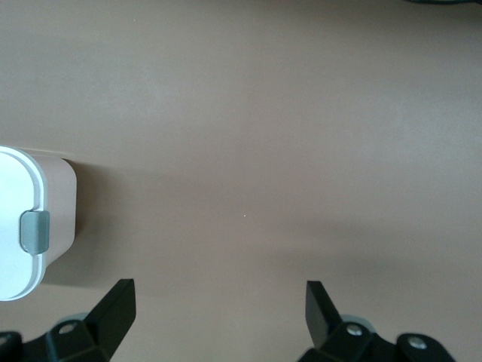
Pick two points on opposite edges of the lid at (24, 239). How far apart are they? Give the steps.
Real span: about 21.9 cm
Edge pixels: (24, 153), (24, 295)
Span in the image = 295 - 153 = 142 px
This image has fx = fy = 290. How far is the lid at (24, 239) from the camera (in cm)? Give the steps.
Distance = focal length * real span / span in the image = 290 * 21.9 / 142 = 44.7 cm
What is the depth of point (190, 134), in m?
0.563
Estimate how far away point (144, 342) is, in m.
0.622
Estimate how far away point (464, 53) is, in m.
0.546
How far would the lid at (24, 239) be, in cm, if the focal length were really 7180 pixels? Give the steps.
Distance = focal length * real span / span in the image = 7180 * 21.9 / 142 = 1107.3 cm
